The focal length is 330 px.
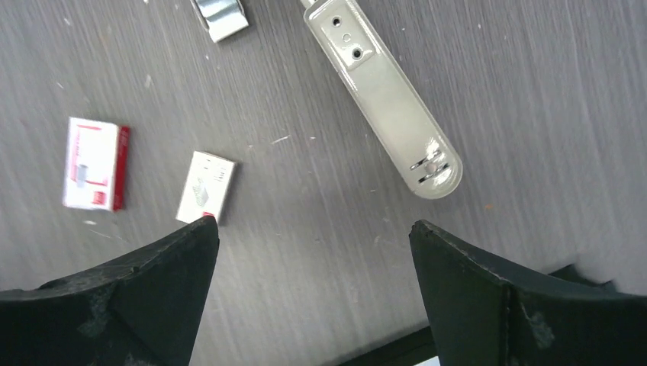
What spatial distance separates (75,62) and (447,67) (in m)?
0.292

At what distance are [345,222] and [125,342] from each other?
0.197 m

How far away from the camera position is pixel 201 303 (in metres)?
0.130

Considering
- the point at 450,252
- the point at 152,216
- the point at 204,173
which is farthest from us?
the point at 152,216

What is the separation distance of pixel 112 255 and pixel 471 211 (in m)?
0.294

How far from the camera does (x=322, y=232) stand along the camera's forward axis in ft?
0.869

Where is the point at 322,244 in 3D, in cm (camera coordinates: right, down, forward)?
(0.2, 4.6, 26.5)

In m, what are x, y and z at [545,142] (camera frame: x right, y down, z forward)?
(0.177, -0.035, 0.256)

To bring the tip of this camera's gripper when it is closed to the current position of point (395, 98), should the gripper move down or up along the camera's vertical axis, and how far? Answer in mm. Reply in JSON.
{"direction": "up", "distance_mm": 77}

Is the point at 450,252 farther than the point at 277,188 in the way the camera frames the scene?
No

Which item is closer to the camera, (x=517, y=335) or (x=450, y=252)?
(x=517, y=335)

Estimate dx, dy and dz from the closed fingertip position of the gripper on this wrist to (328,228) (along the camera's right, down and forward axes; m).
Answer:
(0.010, 0.015, 0.115)

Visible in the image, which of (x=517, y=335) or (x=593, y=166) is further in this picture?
(x=593, y=166)

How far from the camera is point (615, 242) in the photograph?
26.1cm

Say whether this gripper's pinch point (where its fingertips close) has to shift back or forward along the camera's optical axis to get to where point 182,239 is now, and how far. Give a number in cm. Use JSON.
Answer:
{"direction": "back", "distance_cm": 3.6}

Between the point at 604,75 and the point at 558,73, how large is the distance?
0.116 feet

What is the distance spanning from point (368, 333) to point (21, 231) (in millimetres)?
298

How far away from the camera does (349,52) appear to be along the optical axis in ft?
0.727

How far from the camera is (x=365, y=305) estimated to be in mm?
269

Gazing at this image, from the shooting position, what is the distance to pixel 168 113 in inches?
10.22

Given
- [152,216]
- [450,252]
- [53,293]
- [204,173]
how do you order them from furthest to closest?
[152,216]
[204,173]
[450,252]
[53,293]

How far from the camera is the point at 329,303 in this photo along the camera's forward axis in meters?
0.269

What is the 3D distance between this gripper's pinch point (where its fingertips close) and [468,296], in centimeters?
7.4

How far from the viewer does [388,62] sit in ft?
0.722

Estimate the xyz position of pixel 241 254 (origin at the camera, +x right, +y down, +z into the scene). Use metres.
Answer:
(-0.063, 0.055, 0.268)

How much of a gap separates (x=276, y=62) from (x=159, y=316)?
0.684ft

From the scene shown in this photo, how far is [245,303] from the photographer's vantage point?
271 mm
